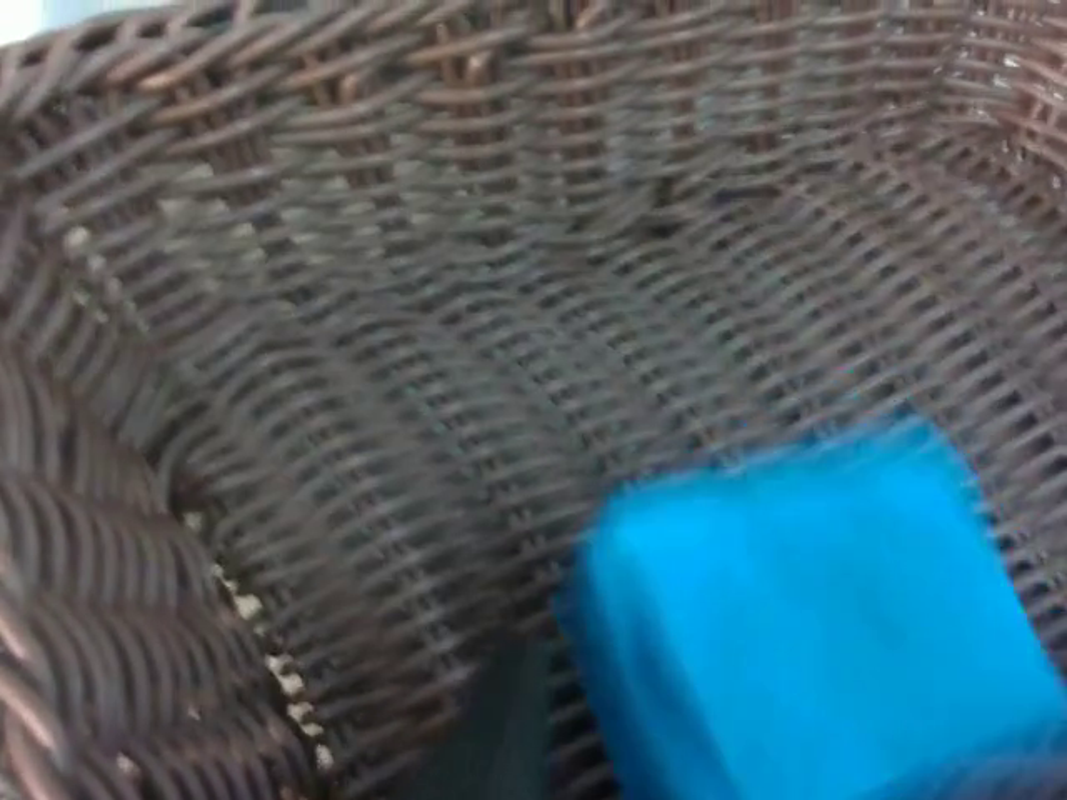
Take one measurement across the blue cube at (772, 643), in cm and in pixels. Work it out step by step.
True size: about 5.8 cm
Edges: (587, 689), (1011, 584)
Size in pixels = sqrt((1011 - 587)^2 + (689 - 584)^2) = 437 px
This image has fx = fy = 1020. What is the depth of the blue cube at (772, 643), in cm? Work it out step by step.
Depth = focal length * true size / size in pixels = 1020 * 5.8 / 437 = 13.5 cm
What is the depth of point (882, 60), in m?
0.231
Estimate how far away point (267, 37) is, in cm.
16.2
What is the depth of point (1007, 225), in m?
0.237
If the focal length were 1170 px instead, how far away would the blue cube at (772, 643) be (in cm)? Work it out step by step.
Depth = focal length * true size / size in pixels = 1170 * 5.8 / 437 = 15.5 cm
